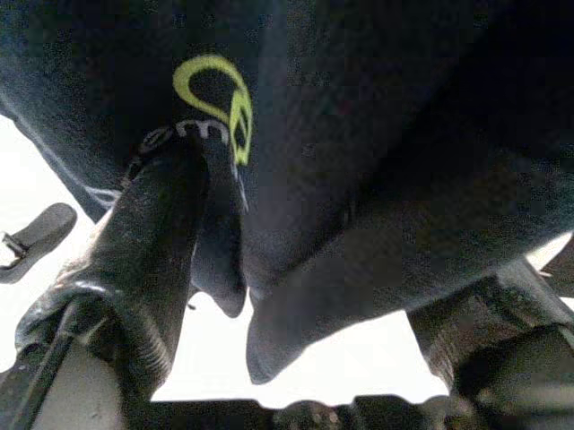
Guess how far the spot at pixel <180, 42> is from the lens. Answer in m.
Looks like 0.070 m.
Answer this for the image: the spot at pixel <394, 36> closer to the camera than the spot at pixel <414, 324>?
yes
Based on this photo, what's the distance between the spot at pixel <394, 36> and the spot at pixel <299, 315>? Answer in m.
Best guess: 0.054 m.
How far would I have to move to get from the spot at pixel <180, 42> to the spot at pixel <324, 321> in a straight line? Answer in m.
Somewhere around 0.061 m.
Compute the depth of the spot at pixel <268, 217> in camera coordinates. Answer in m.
0.066 m from the camera.
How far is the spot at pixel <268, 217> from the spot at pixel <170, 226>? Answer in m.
It's about 0.017 m.
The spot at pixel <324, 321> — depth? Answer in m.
Somewhere near 0.070 m.
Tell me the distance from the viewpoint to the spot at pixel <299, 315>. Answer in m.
Its depth is about 0.076 m.
